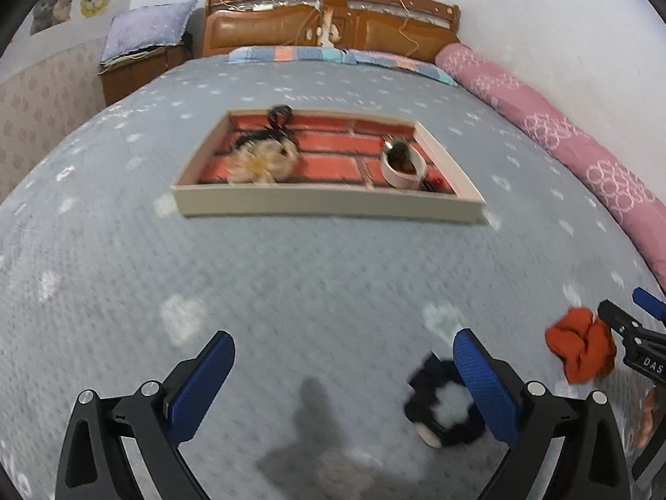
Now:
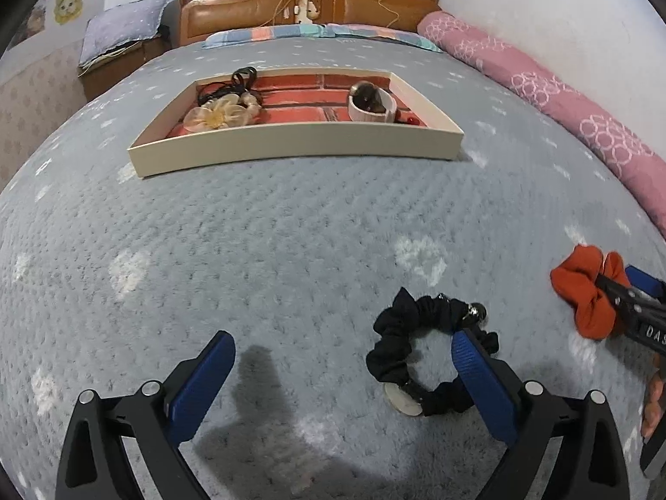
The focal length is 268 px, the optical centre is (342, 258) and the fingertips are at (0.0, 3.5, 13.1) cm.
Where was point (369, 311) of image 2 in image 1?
[404, 367]
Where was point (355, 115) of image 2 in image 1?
[388, 174]
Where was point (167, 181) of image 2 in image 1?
[212, 225]
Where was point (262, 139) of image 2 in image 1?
[307, 199]
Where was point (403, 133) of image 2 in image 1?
[433, 202]
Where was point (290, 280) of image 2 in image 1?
[341, 339]
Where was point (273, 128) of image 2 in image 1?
[319, 191]
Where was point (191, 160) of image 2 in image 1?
[236, 208]
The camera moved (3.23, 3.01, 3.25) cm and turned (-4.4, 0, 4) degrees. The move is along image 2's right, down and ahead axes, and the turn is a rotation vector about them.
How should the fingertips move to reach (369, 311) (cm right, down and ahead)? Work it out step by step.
In image 1: (404, 367)
Lens distortion: too large to triangulate
Depth by eye ≈ 14.1 cm
Right of the camera = (x - centre x) × depth / focal length = (369 - 342) × 14.1 / 268 = 1.4 cm
Down from the camera = (y - centre y) × depth / focal length = (311 - 258) × 14.1 / 268 = 2.8 cm
Offset = (right, down, depth) - fingertips = (1.4, 2.8, 14.1) - (0.0, 3.5, 13.1) = (1.4, -0.7, 1.0) cm
Would the fingertips close on that exact spot? maybe
